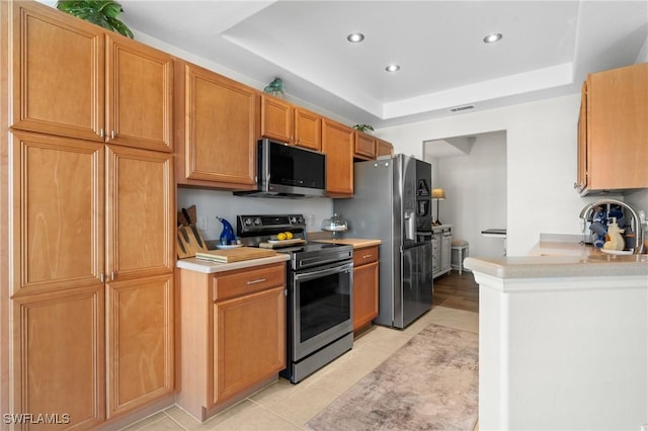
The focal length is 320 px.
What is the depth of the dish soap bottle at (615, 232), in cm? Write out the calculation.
Edges: (614, 217), (607, 250)
Actual size ≈ 23.9 cm
Size in the image = √((614 - 607)² + (250 - 217)²) = 34 px
Depth = focal length × actual size / size in the image = 320 × 23.9 / 34 = 224.9 cm
